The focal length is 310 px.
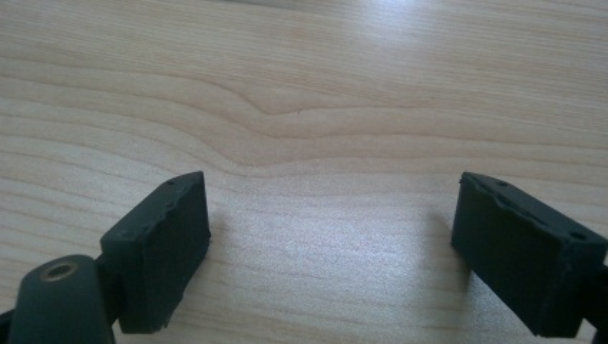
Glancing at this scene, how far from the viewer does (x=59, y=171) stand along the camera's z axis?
0.115 m

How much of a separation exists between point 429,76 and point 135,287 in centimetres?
13.3

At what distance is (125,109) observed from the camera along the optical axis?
0.129 m

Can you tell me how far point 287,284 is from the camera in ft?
0.316

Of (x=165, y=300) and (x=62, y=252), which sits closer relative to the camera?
(x=165, y=300)

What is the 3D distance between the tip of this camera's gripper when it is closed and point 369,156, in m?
0.021

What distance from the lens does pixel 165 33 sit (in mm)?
151

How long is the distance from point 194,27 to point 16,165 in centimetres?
9.4

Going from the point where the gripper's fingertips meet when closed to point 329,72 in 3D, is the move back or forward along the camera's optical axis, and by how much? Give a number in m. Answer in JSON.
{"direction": "forward", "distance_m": 0.026}

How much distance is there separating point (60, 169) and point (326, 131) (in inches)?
3.97

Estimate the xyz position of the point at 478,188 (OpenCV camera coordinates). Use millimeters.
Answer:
(44, 4, 78)

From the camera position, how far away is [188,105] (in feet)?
0.424

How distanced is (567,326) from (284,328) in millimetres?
66

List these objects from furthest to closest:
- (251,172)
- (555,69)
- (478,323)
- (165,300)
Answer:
(555,69)
(251,172)
(478,323)
(165,300)

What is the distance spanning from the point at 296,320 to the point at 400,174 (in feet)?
0.201

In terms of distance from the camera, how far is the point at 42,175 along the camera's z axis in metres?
0.114

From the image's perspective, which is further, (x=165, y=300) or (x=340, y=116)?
(x=340, y=116)

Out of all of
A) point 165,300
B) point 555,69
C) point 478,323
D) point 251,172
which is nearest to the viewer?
point 165,300

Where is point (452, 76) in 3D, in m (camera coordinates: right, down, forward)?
(0.065, -0.042, 0.136)

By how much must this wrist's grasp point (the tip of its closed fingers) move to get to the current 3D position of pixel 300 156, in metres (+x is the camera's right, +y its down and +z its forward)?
(-0.010, -0.012, 0.005)

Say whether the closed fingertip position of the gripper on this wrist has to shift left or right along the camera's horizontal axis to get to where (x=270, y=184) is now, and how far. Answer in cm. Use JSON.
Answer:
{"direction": "left", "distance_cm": 2.1}

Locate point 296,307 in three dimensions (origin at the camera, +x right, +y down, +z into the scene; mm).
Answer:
(-2, 41, 93)

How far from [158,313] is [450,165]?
0.342ft

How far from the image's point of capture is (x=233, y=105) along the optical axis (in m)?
0.129

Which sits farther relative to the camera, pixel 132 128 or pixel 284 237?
pixel 132 128

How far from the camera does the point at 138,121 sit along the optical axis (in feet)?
0.412

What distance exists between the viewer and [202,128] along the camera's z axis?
124 mm
